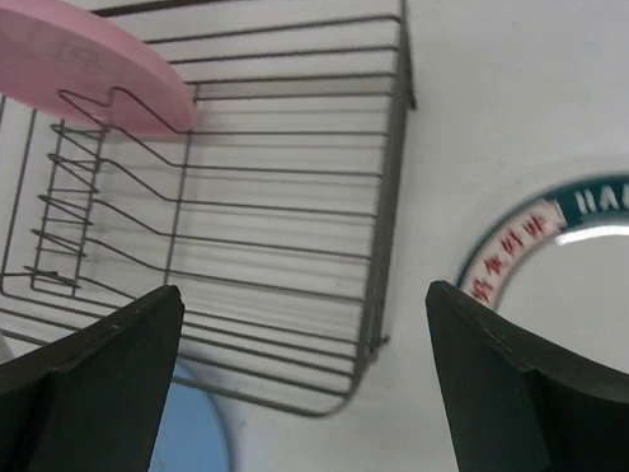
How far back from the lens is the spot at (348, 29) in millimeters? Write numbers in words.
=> Four hundred five millimetres.
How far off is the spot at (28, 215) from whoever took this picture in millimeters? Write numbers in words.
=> Five hundred forty-three millimetres.
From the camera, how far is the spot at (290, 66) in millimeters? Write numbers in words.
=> Four hundred twenty-five millimetres.
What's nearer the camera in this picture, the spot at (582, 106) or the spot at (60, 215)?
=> The spot at (582, 106).
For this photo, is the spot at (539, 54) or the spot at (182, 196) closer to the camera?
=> The spot at (539, 54).
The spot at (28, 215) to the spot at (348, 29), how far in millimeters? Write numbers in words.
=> Three hundred ninety-two millimetres.
